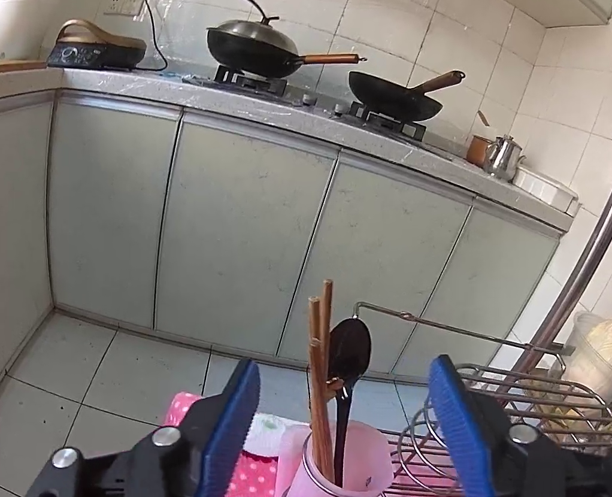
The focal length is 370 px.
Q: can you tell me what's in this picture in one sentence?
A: a kitchen with two pans on a stove along a tiled wall, pale cabinets below, and in front a pink container of utensils beside a rack, with two blue and black gripper fingers at the bottom.
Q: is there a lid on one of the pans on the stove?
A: yes, the pan on the left has a lid on it.
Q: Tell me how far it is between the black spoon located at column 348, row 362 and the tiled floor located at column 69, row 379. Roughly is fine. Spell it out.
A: Nine hundred eighty-six millimetres.
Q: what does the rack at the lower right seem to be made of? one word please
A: metal
